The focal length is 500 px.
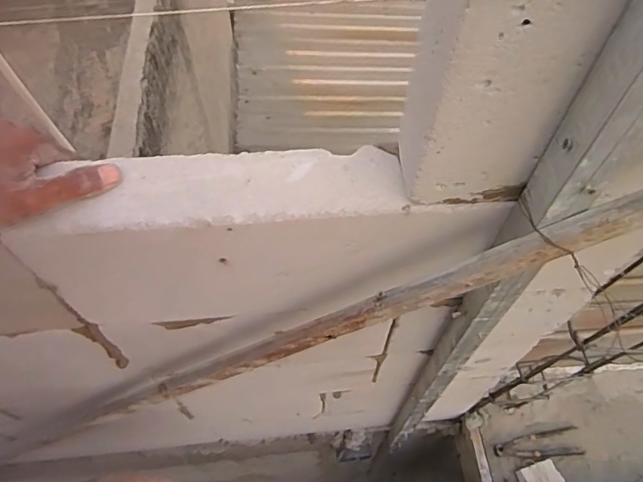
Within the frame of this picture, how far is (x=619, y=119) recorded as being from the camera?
284mm

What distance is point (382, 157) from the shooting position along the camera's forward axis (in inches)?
17.63

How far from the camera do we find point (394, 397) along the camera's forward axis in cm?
102.2

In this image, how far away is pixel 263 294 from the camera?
1.779 ft

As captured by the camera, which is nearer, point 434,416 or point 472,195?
point 472,195

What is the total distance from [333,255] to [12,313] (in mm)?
340

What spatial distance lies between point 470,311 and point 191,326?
32.2 centimetres

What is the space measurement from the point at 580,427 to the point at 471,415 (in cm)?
27.7

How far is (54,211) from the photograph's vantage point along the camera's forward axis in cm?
41.0

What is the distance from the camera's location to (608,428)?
121.7cm

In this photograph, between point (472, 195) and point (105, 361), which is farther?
point (105, 361)

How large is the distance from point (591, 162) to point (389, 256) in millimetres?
205

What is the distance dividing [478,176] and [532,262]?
3.33 inches

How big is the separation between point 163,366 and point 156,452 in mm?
708

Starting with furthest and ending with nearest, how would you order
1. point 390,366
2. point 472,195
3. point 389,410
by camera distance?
point 389,410
point 390,366
point 472,195

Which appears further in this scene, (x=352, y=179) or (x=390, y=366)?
(x=390, y=366)

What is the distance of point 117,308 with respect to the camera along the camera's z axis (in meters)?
0.542

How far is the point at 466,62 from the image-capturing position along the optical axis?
28.4 centimetres

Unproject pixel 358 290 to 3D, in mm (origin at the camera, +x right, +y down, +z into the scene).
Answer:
(40, 52, 531)

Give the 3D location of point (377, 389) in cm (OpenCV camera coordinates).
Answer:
(11.0, 28.6, 96.0)

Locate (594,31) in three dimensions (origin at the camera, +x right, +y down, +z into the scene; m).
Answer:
(0.153, -0.117, 0.270)

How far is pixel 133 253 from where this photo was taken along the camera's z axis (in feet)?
1.447

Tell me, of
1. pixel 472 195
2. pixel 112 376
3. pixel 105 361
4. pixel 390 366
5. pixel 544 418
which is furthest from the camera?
pixel 544 418
